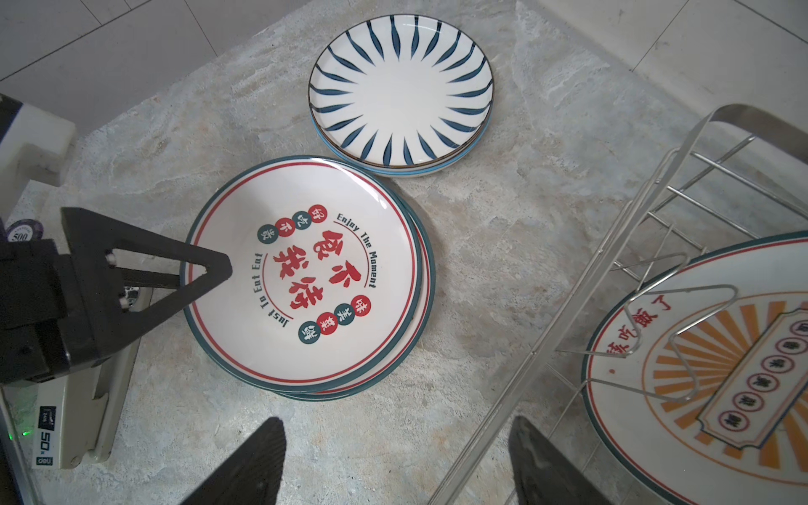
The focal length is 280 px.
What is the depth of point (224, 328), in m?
0.231
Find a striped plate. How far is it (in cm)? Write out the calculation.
Pixel: (402, 91)
Edges: (308, 92), (493, 98)
Span in pixels = √((493 - 308)² + (98 - 92)²) = 185 px
Actual span ≈ 20.2 cm
Depth = focal length × actual span / span in pixels = 280 × 20.2 / 185 = 30.6 cm
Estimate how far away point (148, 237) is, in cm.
15.6
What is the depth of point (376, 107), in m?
0.317
